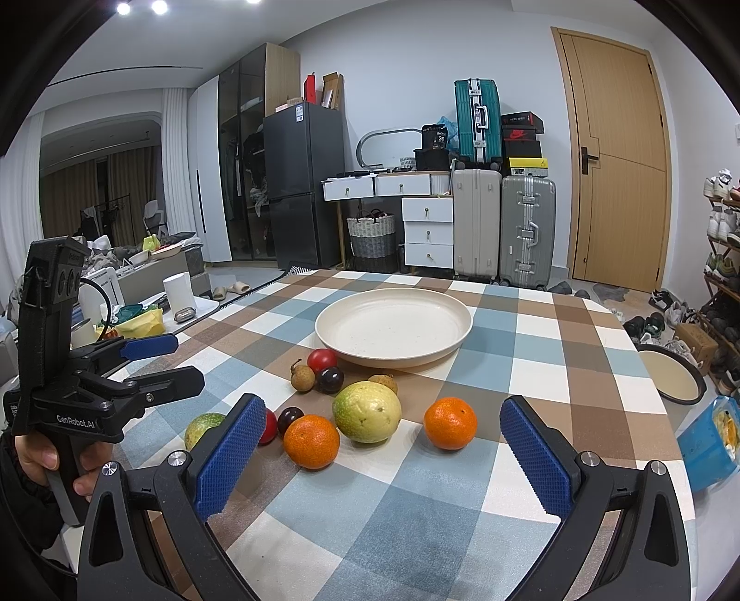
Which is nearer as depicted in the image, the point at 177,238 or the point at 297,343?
the point at 297,343

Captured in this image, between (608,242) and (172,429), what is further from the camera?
(608,242)

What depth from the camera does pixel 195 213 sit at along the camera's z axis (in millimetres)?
2790

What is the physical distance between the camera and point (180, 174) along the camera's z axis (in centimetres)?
244.4

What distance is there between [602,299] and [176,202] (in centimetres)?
452.8

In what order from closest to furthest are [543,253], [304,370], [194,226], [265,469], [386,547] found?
[386,547]
[265,469]
[304,370]
[543,253]
[194,226]

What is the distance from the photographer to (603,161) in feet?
5.49

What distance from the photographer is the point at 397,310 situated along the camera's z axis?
0.38 m

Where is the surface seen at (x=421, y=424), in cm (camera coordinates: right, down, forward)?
(2.9, 8.0, 20.5)

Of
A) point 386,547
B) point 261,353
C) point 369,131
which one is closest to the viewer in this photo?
point 386,547

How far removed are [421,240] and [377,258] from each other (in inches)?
16.50

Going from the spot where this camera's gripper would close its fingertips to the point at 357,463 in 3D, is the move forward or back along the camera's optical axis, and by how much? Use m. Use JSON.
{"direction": "forward", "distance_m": 0.045}

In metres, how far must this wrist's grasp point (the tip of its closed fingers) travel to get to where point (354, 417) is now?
0.05

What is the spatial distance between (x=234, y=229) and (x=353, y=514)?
351.9 centimetres

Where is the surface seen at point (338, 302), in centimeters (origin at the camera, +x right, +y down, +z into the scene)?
(-5.9, -2.2, 37.1)

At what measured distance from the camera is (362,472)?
0.17 metres

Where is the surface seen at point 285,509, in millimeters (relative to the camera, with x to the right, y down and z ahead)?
(-61, 117, 138)

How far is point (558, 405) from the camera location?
200mm

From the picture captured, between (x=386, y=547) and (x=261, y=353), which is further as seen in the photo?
(x=261, y=353)

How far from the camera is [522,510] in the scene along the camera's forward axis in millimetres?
126

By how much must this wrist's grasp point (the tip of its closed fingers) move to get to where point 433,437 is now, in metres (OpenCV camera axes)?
(0.032, 0.040, 0.043)

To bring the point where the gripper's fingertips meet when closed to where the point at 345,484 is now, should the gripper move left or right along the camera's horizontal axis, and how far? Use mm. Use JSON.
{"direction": "left", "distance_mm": 25}

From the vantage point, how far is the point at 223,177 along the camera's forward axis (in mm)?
2650

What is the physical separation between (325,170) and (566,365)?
2621 millimetres

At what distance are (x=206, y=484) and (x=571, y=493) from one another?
0.09 meters

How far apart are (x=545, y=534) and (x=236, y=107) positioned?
3.53 m

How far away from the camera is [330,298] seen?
45.8 cm
